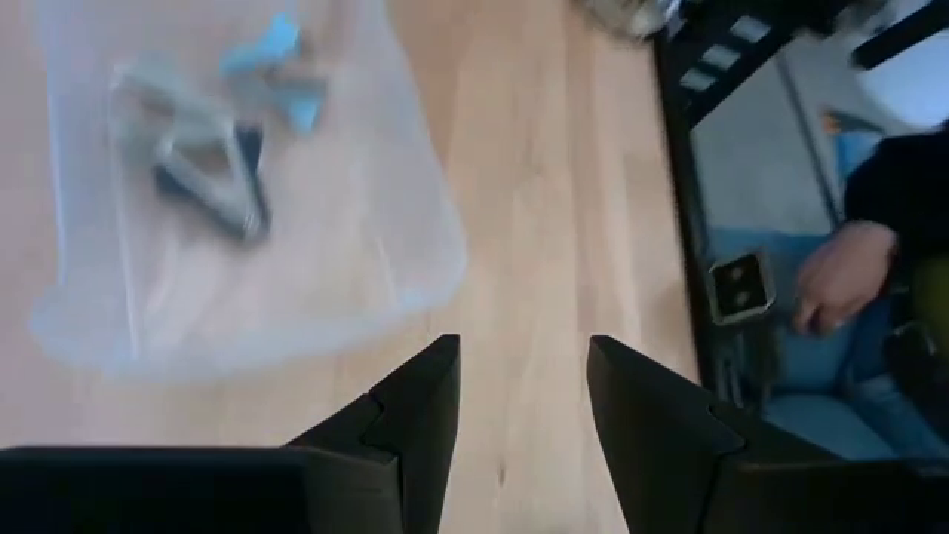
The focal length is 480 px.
Question: How far do I need to slide sideways to line up with the tub seen at x=401, y=282?
Answer: 2.2 inches left

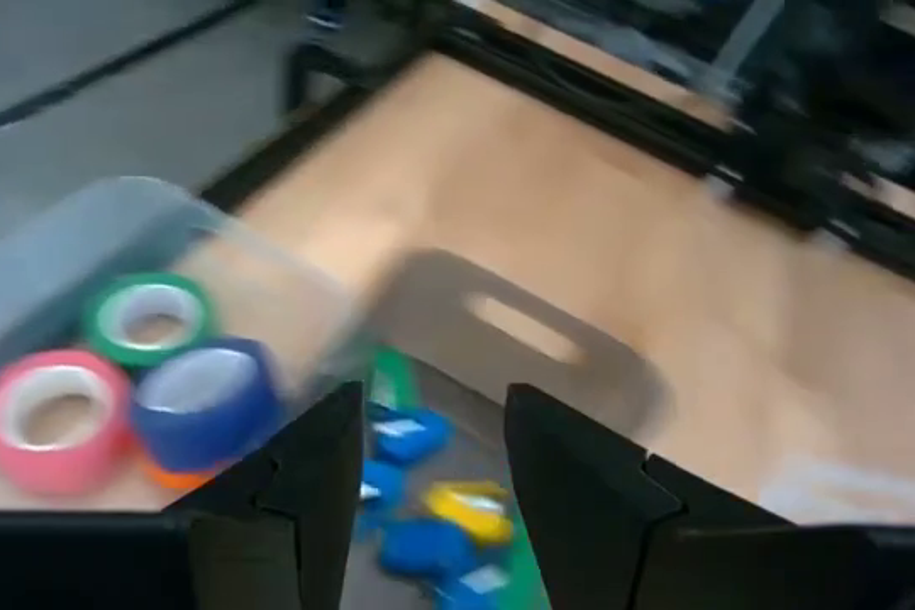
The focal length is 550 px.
Question: How far do I need to slide sideways to line up with the pink roll seen at x=53, y=417?
Answer: 6.7 inches left

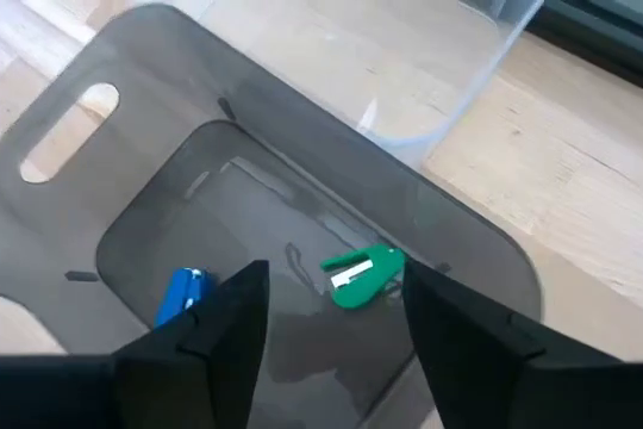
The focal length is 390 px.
Question: How far do I need to slide sideways to line up with the blue stapler seen at x=179, y=296?
Answer: 3.0 inches left

